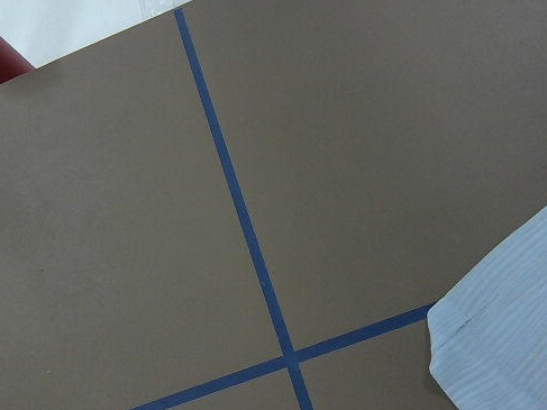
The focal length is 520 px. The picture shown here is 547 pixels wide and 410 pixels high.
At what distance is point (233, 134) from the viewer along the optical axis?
0.521 meters

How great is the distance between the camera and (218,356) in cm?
45.2

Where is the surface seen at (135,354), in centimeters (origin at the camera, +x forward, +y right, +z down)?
(46.8, -12.5, 13.5)

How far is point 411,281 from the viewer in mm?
441

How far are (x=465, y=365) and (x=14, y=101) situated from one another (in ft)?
1.773

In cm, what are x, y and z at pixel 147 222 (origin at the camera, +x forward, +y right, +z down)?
(50.8, -12.3, 1.8)

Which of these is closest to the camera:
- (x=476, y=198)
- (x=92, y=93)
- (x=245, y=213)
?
(x=476, y=198)

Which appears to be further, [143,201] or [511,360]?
[143,201]

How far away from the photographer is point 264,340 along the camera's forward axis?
449 mm

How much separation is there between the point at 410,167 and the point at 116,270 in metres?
0.292

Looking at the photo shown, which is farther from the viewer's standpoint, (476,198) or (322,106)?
(322,106)

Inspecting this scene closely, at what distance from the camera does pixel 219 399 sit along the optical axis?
0.441 meters

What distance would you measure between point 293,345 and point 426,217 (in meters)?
0.159

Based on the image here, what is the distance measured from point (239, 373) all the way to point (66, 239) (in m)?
0.223

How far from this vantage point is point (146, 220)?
509mm

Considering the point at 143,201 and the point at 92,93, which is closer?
the point at 143,201

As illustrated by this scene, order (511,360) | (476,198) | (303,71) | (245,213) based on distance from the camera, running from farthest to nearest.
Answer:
1. (303,71)
2. (245,213)
3. (476,198)
4. (511,360)

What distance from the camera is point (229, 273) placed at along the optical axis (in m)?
0.475

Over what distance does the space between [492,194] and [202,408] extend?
306 mm

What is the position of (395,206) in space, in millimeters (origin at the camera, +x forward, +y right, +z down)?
(464, 108, 1)

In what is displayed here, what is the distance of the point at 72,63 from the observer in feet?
1.942

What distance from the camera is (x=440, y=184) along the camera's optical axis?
1.518 ft

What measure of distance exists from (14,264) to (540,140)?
512 millimetres
